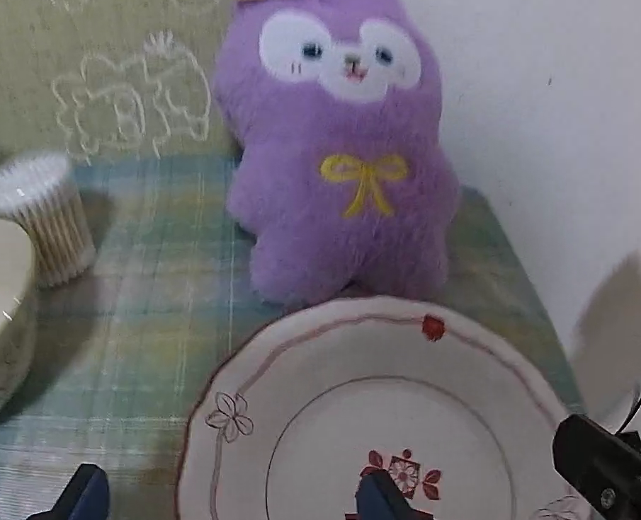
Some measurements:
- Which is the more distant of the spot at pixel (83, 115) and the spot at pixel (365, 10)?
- The spot at pixel (83, 115) is further away.
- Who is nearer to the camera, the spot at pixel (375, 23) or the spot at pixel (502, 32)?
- The spot at pixel (375, 23) is closer to the camera.
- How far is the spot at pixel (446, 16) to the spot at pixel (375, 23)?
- Roughly 9.9 cm in a straight line.
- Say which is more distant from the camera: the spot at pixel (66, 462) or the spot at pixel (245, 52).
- The spot at pixel (245, 52) is the more distant one.
